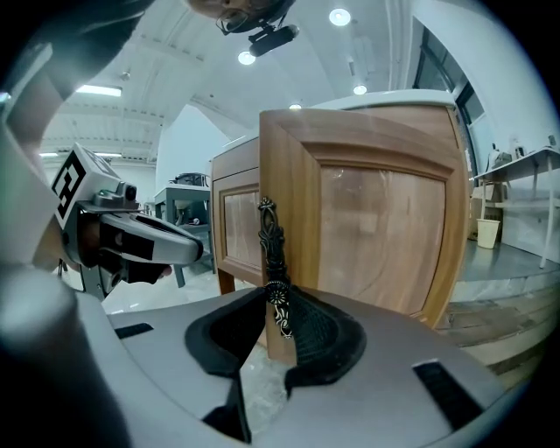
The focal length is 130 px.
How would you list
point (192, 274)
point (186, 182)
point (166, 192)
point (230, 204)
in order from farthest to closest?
point (186, 182)
point (192, 274)
point (166, 192)
point (230, 204)

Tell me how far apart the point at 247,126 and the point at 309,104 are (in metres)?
3.77

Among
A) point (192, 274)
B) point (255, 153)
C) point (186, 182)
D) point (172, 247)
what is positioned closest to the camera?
point (172, 247)

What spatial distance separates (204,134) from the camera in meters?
3.25

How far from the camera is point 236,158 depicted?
314 millimetres

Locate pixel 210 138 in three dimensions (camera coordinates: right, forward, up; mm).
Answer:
(-2150, 3460, 2512)

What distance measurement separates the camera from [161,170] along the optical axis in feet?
6.57

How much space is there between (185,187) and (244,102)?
6602 mm

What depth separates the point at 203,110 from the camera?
15.611 feet

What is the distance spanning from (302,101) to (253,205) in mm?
6903

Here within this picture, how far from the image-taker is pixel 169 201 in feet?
2.45

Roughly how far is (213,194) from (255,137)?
0.22 meters

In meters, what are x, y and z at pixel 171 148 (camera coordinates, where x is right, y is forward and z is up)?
(-2.391, 2.203, 1.562)

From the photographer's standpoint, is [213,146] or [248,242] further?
[213,146]

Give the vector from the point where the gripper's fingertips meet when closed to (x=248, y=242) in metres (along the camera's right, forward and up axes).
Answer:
(-0.072, 0.217, -0.008)

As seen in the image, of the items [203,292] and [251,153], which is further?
[203,292]

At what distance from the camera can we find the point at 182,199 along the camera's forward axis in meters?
0.82

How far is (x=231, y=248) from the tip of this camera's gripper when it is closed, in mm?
290

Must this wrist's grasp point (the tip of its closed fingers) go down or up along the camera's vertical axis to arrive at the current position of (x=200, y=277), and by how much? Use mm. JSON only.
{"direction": "down", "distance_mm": 459}

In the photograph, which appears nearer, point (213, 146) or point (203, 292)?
point (203, 292)

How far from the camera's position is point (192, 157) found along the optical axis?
2919mm

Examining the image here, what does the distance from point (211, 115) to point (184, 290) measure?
7.85 m

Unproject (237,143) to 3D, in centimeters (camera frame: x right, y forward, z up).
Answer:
(-10.9, 30.9, 19.9)

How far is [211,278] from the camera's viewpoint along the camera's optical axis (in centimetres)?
98.1

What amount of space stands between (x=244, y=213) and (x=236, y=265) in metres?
0.15

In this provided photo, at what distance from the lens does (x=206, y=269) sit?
114.9 cm
